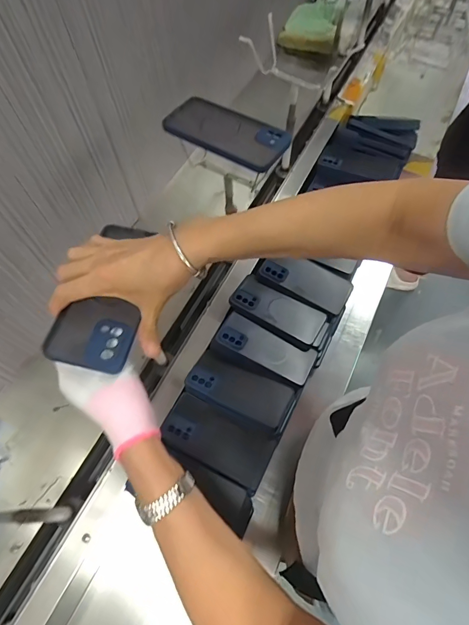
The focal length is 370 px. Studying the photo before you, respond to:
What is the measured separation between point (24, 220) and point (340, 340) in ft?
1.90

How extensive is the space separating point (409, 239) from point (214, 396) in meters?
0.36

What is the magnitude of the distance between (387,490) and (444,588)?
5.5cm

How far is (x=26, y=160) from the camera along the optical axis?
0.49m

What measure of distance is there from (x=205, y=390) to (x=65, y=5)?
0.54 metres

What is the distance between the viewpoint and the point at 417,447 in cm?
22.4

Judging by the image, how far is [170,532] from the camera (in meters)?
0.31

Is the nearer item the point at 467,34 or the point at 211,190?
the point at 211,190

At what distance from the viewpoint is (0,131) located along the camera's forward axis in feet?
1.48

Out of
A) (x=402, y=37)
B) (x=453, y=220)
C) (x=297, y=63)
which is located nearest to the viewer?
(x=453, y=220)

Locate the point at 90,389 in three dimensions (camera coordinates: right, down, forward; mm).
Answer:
(-137, 73, 353)

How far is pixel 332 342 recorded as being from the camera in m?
0.75

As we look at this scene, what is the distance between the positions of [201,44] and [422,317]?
48.14 inches

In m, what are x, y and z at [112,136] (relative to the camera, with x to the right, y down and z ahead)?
(-0.205, -0.297, 0.627)

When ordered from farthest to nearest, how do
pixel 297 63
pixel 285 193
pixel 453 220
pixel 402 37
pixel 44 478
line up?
pixel 402 37
pixel 297 63
pixel 285 193
pixel 44 478
pixel 453 220

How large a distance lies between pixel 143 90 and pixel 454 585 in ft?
2.45

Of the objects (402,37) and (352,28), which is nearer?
(352,28)

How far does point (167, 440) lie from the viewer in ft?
1.78

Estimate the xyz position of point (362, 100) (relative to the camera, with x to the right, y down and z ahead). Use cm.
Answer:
(37.6, -62.6, 109.6)

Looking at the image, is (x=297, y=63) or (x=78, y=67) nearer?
(x=78, y=67)

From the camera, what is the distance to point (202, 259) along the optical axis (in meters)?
0.33

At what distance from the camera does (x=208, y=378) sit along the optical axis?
588 millimetres

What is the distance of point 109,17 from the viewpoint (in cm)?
52.4
